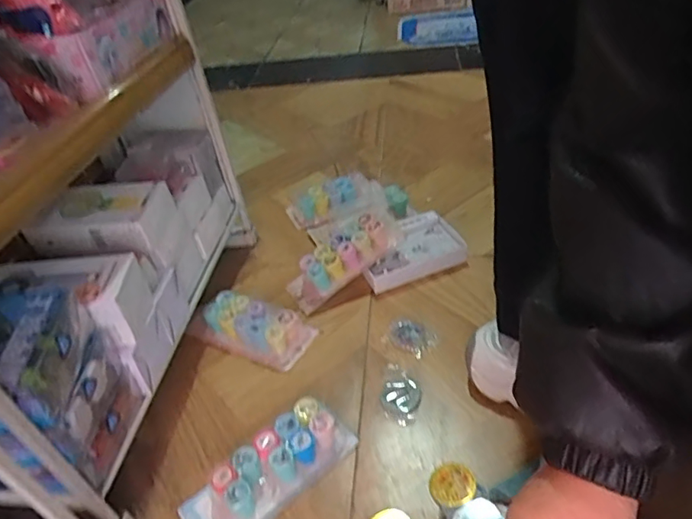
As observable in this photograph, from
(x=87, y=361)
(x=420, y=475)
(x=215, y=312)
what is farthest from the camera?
(x=215, y=312)

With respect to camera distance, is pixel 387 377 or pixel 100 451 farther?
pixel 387 377

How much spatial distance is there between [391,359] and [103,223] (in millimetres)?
367

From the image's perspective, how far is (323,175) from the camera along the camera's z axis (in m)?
1.025

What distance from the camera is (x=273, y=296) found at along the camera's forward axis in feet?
2.548

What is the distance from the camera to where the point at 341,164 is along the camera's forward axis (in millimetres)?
1044

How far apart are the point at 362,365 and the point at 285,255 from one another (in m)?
0.254

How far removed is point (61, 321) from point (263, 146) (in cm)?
76.5

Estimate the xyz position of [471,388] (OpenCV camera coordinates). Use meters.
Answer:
(0.143, 0.146, 0.592)

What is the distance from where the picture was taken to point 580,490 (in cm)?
30.1

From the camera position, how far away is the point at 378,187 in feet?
3.027

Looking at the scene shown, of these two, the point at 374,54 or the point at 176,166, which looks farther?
the point at 374,54

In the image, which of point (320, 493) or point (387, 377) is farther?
point (387, 377)

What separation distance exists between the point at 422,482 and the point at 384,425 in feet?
0.248

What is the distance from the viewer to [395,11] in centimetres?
172.1

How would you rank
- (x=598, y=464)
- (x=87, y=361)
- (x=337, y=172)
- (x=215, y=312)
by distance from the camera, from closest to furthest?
(x=598, y=464)
(x=87, y=361)
(x=215, y=312)
(x=337, y=172)

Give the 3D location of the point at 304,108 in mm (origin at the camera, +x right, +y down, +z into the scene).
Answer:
(-102, -377, 1320)

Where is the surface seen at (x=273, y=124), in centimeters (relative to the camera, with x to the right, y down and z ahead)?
(-17.1, -32.1, 125.5)

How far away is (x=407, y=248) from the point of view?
780 mm

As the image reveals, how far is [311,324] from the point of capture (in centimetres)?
71.6

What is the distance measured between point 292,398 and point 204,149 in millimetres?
356

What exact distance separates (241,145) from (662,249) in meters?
0.964

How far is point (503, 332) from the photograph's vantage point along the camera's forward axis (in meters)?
0.565
